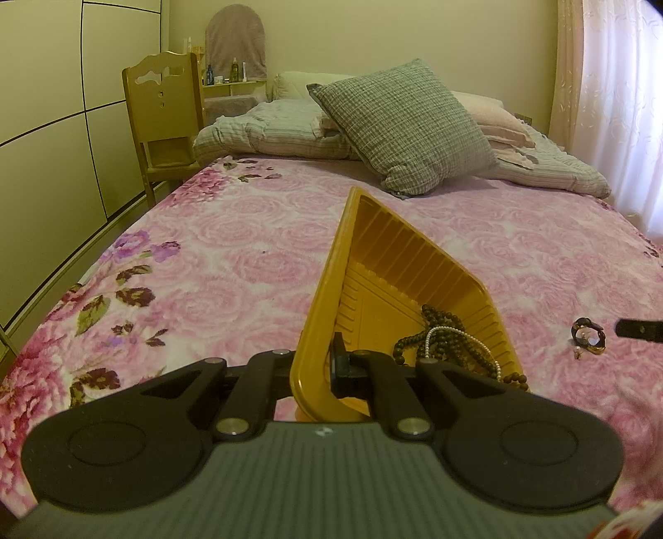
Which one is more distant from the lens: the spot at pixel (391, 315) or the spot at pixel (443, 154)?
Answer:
the spot at pixel (443, 154)
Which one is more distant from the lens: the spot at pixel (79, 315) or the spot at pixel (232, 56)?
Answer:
the spot at pixel (232, 56)
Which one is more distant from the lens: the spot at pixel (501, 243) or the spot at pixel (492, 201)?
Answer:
the spot at pixel (492, 201)
